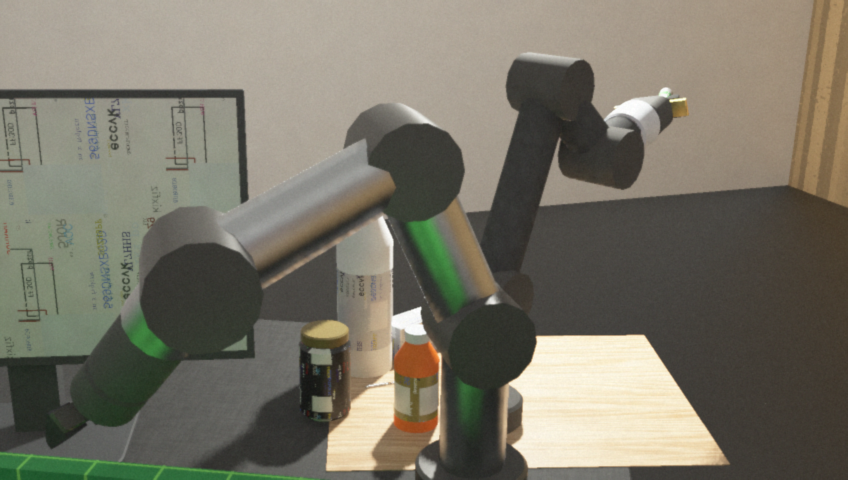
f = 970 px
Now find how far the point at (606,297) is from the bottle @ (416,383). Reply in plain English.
~93.5 inches
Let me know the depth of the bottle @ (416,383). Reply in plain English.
That's 46.3 inches.
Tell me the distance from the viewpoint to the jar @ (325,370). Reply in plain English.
Somewhere near 46.9 inches.
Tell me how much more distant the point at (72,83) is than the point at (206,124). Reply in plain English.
The point at (72,83) sits 104.0 inches further back.
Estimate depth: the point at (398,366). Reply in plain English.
Close to 46.5 inches.
